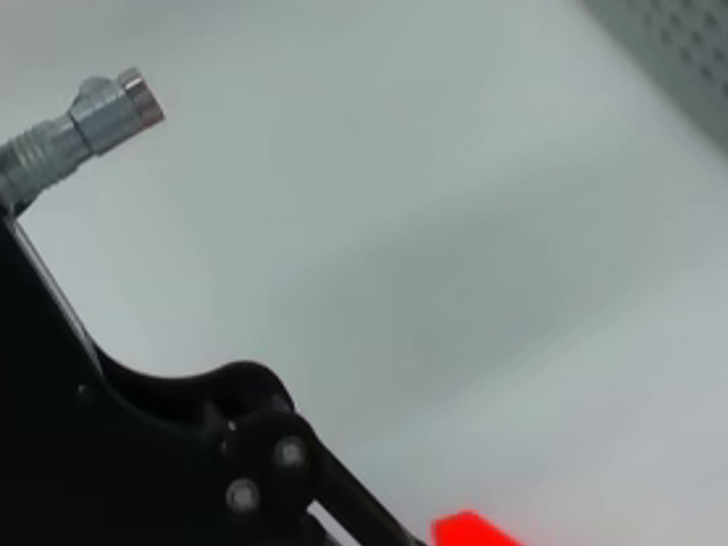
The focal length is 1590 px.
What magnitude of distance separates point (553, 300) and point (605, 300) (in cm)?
1.4

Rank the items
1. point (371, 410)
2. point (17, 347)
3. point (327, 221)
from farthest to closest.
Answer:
point (327, 221), point (371, 410), point (17, 347)

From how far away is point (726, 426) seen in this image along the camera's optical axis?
13.92 inches

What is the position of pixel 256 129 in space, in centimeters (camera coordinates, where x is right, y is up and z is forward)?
(-3.4, 4.6, 50.3)

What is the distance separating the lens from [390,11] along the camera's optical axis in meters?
0.521

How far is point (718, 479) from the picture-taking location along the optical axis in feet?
1.131

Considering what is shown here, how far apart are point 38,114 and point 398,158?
16.0 centimetres

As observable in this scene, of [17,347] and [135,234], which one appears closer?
[17,347]

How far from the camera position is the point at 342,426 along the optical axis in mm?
396

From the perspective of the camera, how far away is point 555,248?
16.29 inches

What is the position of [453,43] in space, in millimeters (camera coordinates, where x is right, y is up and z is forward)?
(28, 72, 495)

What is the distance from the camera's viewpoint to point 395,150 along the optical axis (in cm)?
46.8

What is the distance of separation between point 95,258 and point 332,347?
103 mm

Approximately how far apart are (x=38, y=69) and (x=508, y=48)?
193 mm

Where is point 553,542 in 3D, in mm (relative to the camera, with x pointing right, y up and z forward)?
(41, -58, 349)

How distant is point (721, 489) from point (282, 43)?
0.814 feet

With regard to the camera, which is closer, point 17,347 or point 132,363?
point 17,347

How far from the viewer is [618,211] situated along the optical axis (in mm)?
414

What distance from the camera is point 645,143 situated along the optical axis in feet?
1.407

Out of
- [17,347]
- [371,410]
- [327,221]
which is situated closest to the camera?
[17,347]

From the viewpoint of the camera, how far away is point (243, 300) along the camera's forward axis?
0.445 meters

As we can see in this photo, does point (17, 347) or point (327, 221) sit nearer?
point (17, 347)

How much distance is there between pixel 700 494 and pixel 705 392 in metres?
0.028
